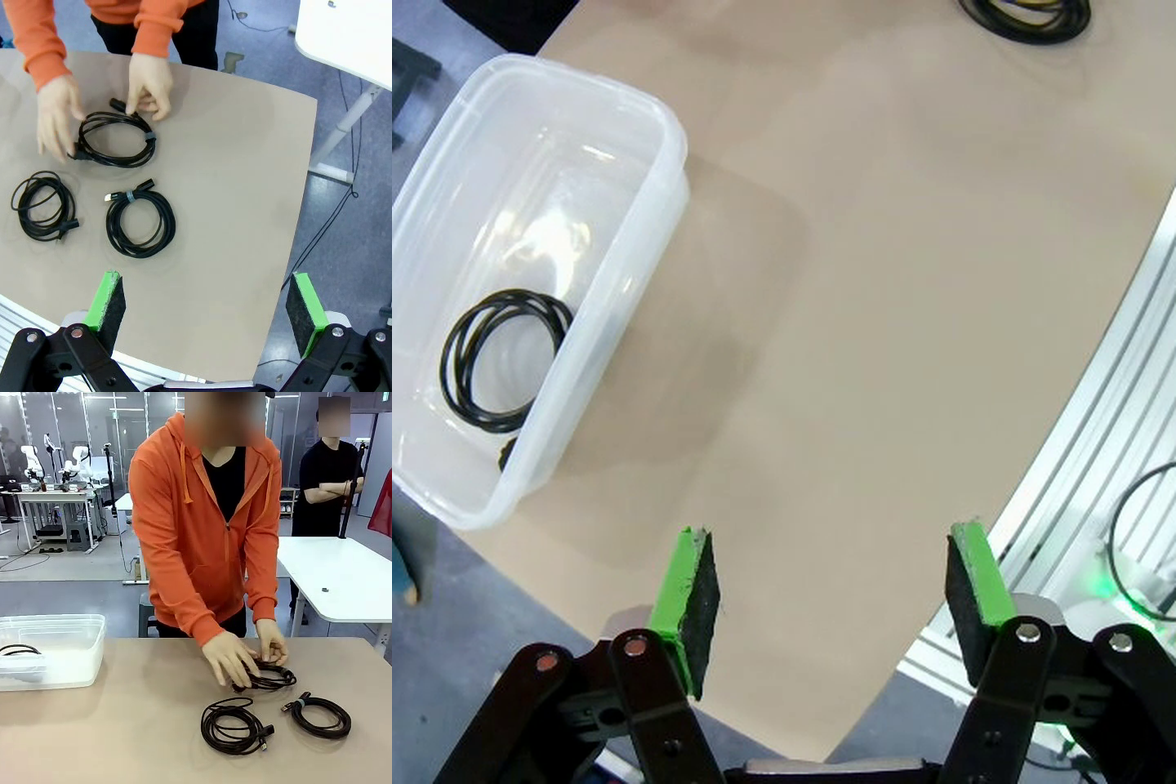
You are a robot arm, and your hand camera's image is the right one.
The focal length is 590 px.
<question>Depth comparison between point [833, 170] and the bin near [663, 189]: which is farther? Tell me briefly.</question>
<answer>My answer is point [833, 170].</answer>
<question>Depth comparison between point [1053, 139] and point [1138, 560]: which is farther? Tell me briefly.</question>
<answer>My answer is point [1138, 560].</answer>
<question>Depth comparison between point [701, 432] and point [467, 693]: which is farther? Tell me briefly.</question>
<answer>My answer is point [467, 693].</answer>
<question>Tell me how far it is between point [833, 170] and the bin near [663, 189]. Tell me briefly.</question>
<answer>Roughly 0.16 m.</answer>
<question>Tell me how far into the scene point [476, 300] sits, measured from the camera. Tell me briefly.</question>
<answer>Roughly 0.49 m.</answer>
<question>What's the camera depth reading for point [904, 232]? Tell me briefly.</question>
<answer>I'd estimate 0.46 m.</answer>
